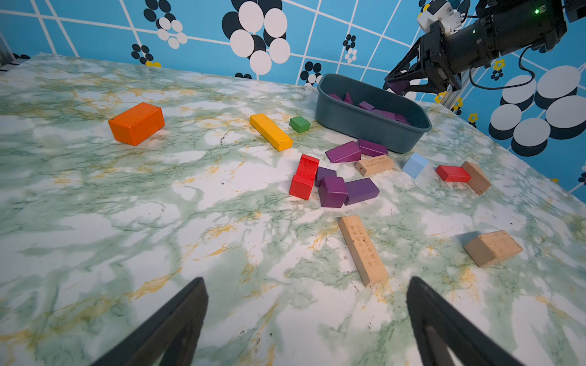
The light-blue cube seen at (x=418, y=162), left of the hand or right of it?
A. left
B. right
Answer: B
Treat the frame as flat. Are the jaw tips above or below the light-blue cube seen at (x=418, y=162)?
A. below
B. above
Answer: A
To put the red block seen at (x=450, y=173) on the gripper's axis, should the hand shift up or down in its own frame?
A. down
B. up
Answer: A
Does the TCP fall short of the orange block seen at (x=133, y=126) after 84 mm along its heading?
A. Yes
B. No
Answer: A
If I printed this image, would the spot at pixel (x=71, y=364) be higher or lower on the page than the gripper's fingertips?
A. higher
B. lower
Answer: B
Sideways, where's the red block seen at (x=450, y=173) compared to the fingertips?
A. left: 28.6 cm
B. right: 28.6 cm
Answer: B
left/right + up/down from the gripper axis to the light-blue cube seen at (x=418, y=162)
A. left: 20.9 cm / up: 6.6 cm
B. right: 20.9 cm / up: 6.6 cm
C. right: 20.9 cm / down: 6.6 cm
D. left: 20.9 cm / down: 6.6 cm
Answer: C
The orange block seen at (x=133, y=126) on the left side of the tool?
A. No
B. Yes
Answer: B
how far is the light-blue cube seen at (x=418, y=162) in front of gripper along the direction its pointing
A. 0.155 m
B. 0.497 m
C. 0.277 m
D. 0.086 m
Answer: C
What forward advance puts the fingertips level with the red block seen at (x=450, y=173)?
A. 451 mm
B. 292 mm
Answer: B
